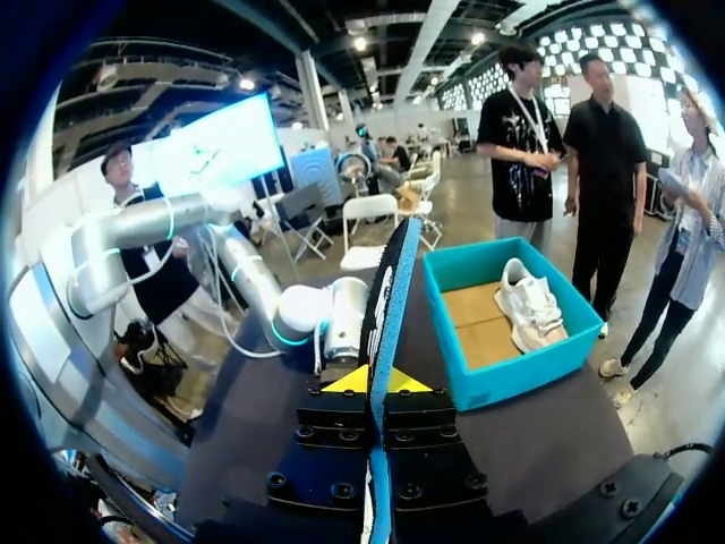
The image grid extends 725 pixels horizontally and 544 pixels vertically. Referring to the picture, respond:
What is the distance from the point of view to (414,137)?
599.3 cm

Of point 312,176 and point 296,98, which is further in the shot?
point 296,98

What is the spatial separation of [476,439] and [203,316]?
1.37 m

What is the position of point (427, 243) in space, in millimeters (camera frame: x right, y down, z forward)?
(565, -410, 2689)

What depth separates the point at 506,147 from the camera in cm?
87.9

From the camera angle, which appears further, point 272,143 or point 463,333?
point 272,143

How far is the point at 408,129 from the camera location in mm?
5884

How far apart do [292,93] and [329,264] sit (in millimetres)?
5771

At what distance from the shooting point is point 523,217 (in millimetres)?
1020

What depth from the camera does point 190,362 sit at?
104.7cm

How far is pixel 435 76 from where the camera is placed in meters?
4.94

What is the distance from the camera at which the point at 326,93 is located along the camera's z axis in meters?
5.41

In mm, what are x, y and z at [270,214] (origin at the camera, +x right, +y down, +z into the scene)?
(-1895, -1118, 3769)

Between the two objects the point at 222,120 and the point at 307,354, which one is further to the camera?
the point at 222,120

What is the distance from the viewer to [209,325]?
3.580ft

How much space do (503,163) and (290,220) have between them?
229.6cm

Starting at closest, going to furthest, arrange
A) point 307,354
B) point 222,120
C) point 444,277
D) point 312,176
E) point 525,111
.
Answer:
point 307,354 → point 444,277 → point 525,111 → point 222,120 → point 312,176

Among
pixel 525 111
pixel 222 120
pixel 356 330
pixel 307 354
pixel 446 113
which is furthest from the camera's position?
pixel 446 113

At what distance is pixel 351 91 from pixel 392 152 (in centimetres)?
369.2

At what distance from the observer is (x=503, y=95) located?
2.539 ft

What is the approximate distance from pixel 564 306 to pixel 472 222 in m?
2.77

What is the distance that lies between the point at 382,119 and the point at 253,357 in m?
7.04

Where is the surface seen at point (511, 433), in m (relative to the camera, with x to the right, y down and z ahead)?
(0.240, 0.279, 0.314)
